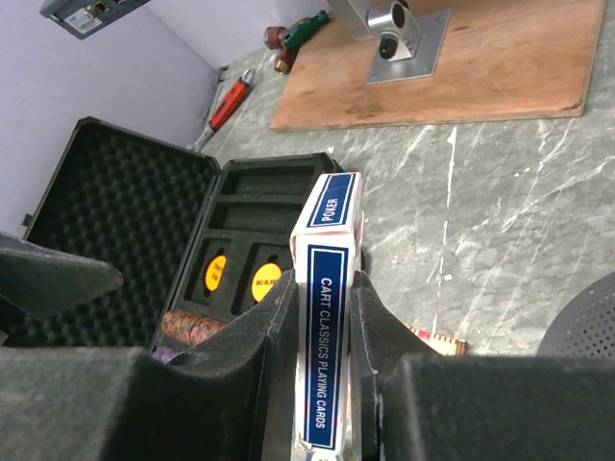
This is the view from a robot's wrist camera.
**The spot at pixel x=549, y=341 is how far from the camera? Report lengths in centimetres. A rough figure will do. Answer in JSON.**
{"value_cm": 27}

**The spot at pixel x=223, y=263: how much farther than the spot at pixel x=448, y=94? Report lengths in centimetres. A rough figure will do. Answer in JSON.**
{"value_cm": 10}

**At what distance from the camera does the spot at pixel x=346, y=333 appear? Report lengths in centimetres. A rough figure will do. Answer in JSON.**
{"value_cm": 13}

